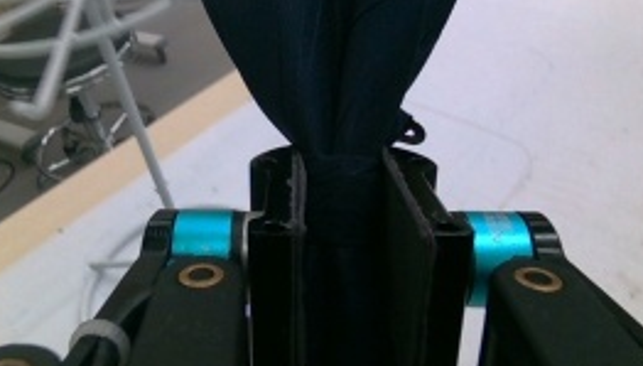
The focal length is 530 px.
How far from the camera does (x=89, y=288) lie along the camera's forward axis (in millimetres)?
342

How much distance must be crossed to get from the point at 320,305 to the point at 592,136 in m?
0.386

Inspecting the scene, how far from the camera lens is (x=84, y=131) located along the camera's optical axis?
4.369 feet

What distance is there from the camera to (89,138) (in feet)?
4.415

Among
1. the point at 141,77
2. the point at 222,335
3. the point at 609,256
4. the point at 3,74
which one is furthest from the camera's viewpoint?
the point at 141,77

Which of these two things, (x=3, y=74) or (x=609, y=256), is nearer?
(x=609, y=256)

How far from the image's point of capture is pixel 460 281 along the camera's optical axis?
0.257ft

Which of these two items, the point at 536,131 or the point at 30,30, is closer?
the point at 536,131

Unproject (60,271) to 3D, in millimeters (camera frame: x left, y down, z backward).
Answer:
(179, 61, -355)

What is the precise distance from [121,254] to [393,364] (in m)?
0.311

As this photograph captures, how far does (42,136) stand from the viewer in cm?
145.2

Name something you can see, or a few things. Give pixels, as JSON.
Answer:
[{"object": "dark bow tie", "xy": [332, 20]}]

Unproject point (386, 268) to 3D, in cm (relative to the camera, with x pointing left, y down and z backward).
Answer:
(-1.1, 1.5, -9.4)

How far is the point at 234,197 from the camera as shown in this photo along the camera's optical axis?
0.394 metres

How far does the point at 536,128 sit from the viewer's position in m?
0.426

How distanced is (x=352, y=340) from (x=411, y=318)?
15mm

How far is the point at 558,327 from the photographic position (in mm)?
64

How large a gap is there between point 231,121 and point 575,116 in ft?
0.925
